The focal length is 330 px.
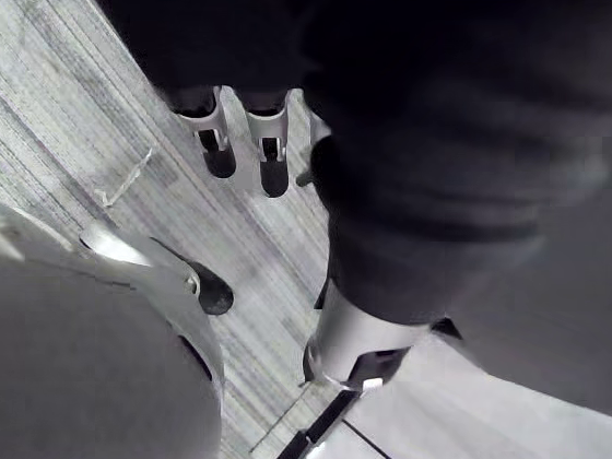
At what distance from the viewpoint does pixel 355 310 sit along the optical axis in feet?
0.29

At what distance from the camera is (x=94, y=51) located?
20.58 inches

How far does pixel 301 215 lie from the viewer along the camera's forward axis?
67.0cm

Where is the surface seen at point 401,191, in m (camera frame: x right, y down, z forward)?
(0.018, -0.007, 0.062)

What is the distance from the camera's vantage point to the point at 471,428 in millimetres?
479

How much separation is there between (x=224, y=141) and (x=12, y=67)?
19.99 inches

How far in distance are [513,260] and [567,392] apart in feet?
1.71

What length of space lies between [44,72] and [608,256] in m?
0.73

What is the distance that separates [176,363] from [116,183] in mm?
485

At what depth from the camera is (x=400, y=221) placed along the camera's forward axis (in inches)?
2.62

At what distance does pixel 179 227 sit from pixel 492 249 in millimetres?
570

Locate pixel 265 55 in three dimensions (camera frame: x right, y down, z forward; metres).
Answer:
(-0.009, -0.039, 0.076)

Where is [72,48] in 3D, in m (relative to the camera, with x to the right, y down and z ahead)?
(-0.351, -0.272, 0.512)

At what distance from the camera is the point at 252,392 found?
24.78 inches

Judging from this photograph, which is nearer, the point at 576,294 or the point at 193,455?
the point at 193,455

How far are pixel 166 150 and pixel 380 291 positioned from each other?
1.850 feet

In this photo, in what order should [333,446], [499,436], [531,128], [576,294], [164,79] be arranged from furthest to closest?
[333,446]
[499,436]
[576,294]
[164,79]
[531,128]

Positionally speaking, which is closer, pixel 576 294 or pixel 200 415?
pixel 200 415

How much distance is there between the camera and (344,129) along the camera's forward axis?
62 millimetres

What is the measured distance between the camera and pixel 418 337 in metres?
0.10

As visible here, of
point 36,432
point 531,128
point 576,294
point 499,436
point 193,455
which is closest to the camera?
point 531,128

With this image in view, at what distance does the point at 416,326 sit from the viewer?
91mm

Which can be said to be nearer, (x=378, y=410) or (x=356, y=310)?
(x=356, y=310)
